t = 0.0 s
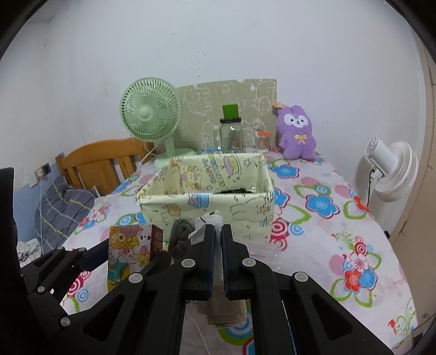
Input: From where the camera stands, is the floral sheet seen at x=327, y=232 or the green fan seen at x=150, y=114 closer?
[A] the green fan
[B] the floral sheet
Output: [B]
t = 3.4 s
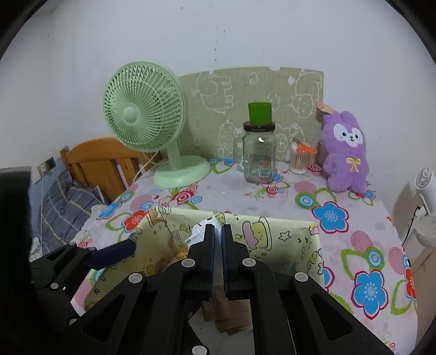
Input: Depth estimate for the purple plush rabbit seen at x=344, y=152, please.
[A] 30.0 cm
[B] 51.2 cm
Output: [A]
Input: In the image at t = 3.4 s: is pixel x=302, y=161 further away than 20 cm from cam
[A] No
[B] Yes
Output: [B]
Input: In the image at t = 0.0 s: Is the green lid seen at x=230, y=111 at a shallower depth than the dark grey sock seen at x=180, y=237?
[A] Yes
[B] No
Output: [B]
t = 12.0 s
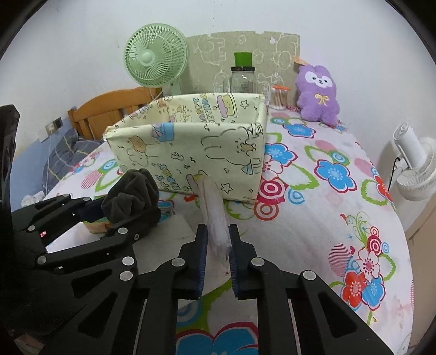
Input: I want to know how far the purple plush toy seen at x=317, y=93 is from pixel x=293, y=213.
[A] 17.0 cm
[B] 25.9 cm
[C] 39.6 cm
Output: [C]
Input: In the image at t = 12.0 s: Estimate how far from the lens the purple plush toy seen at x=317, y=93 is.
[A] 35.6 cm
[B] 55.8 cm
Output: [A]
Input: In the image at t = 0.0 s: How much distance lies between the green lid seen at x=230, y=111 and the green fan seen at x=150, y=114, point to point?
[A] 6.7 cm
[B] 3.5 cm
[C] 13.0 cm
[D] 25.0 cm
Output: [D]
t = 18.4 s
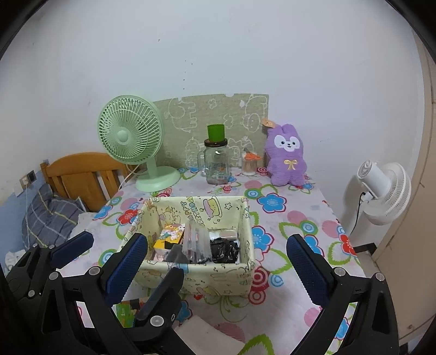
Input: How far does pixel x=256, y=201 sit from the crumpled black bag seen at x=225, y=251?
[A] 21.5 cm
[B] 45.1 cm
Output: [A]
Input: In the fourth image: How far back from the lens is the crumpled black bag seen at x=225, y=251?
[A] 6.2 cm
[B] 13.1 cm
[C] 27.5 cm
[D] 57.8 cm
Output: [C]
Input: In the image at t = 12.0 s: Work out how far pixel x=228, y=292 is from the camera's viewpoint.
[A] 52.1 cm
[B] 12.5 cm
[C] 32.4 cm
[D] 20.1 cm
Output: [B]
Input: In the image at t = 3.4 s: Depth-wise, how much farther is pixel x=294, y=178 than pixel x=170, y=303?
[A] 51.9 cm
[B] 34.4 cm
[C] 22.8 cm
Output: [B]
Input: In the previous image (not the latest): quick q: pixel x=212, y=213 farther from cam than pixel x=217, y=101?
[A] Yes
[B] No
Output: [B]
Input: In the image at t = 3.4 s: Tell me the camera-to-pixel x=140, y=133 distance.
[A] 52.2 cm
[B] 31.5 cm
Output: [B]
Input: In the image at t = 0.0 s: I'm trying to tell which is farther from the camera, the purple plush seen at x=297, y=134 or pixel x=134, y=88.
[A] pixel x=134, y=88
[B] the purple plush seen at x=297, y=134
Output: [B]
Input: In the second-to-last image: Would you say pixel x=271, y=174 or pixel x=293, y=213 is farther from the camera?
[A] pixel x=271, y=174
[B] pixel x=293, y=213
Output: [A]
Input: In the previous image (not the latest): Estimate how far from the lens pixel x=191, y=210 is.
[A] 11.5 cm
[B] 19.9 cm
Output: [B]
